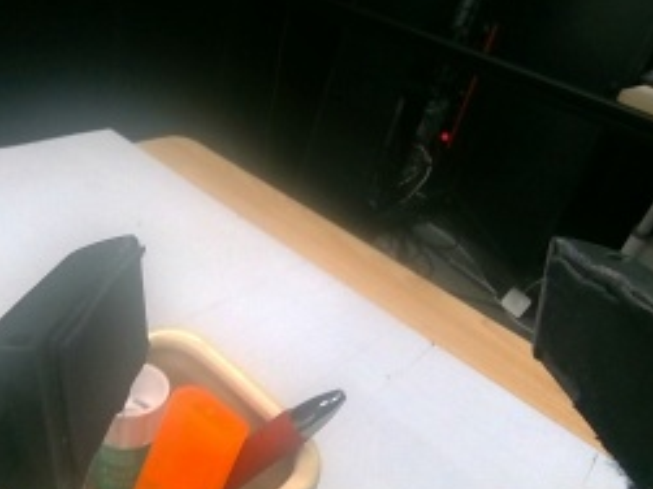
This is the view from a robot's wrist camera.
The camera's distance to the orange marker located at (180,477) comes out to 15.3 cm.
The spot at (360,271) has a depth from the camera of 49.1 cm.
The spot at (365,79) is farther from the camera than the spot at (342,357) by 111.0 cm.
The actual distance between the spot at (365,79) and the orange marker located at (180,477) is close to 142.0 cm.
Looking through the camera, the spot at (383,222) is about 191.8 cm away.
